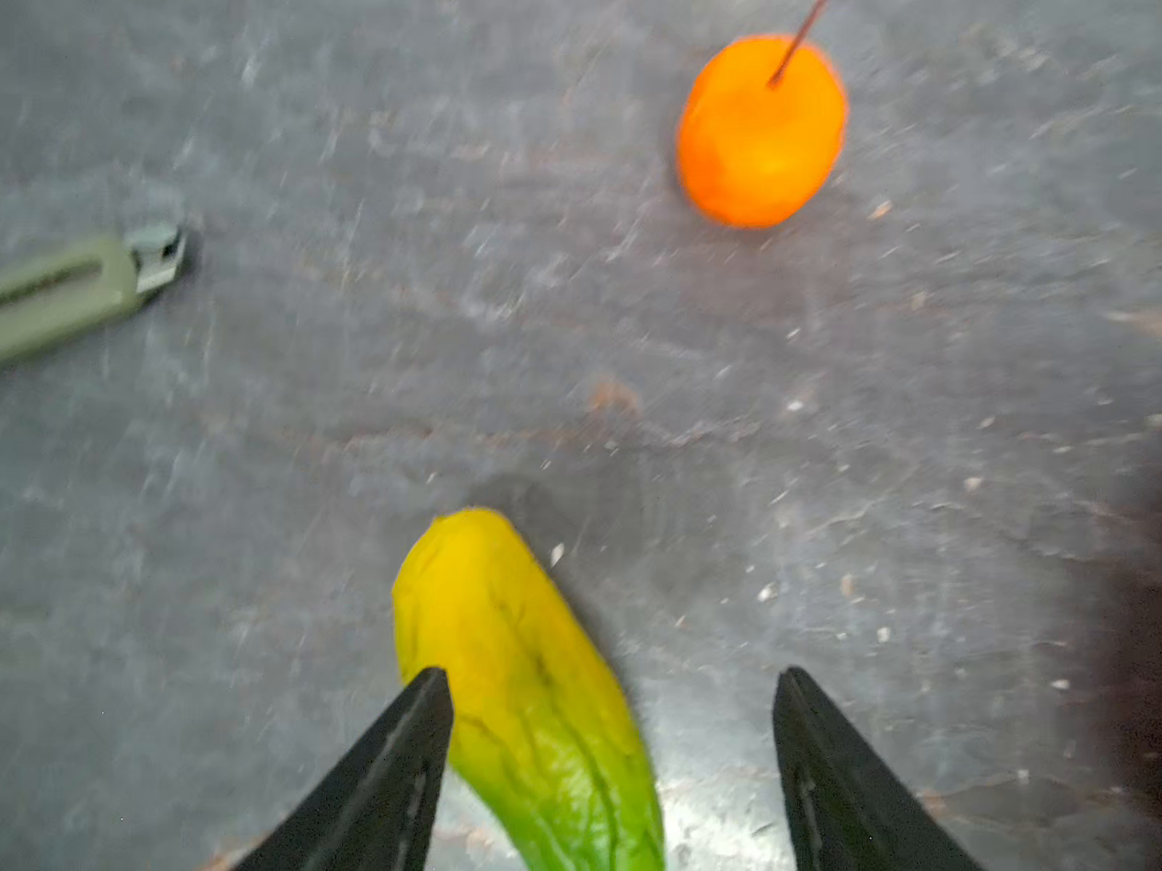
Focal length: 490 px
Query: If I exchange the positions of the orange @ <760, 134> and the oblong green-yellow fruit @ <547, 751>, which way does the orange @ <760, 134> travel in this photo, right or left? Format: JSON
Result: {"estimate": "left"}
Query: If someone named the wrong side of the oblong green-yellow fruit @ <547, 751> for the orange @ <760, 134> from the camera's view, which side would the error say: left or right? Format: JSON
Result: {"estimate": "left"}
